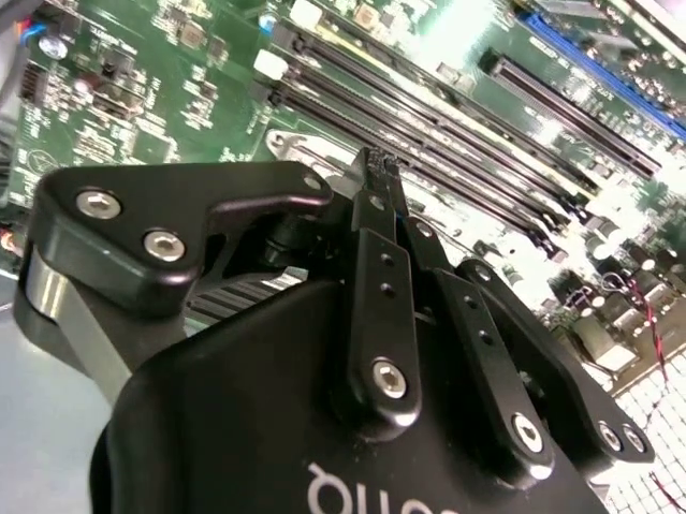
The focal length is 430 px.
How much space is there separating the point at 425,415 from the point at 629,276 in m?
0.181

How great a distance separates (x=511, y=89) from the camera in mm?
163

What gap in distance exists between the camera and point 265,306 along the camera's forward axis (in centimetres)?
8.0

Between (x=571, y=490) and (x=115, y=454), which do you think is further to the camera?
(x=571, y=490)

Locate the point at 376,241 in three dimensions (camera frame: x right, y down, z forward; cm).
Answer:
(0.8, -0.4, 10.2)

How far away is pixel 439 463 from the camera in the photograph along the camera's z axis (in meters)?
0.069

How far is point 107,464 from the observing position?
0.184 feet

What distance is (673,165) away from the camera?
189mm

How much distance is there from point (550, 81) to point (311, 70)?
0.094 meters

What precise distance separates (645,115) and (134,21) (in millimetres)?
203

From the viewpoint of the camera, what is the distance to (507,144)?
0.591ft

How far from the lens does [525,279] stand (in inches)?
8.63

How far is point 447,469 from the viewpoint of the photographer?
0.068 m

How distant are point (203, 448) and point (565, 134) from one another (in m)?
0.184

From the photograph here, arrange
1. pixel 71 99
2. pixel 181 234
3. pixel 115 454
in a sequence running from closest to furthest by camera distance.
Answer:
pixel 115 454 → pixel 181 234 → pixel 71 99

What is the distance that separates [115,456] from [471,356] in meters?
0.063

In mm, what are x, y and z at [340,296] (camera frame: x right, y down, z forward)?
(0, 8, 91)

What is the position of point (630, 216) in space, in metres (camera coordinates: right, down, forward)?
(0.138, -0.020, 0.203)

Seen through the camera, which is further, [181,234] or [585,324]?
[585,324]

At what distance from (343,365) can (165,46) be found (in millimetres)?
145

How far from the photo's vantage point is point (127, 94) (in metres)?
0.163

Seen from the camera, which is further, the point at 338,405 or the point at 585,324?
the point at 585,324

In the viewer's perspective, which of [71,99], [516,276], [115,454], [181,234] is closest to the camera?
[115,454]
